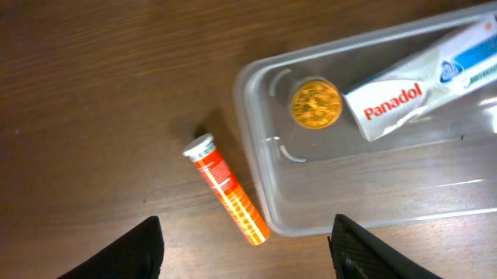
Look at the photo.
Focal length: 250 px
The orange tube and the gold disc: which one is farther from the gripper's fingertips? orange tube
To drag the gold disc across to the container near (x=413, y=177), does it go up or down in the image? down
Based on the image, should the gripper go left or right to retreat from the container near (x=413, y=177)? left
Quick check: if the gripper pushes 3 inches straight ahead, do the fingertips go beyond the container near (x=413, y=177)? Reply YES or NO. NO
